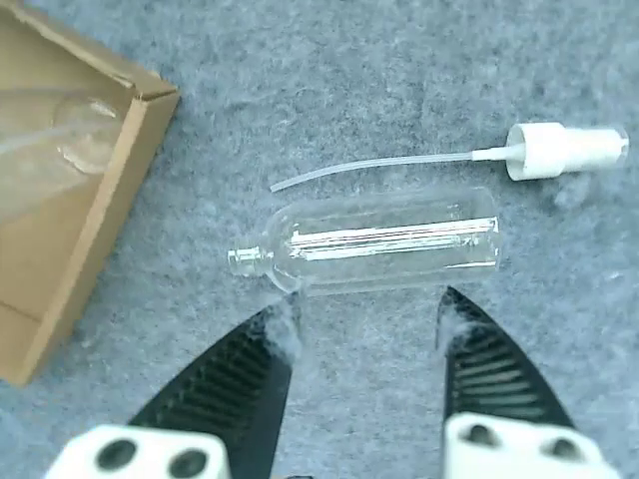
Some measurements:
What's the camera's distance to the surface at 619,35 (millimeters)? 178 millimeters.
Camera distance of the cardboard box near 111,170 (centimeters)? The depth is 16.7 centimeters.
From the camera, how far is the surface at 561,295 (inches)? Estimated at 8.7 inches.
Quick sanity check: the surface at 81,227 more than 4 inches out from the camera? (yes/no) yes
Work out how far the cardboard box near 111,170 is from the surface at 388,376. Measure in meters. Approximately 0.171 meters.
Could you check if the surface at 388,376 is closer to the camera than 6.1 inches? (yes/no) no
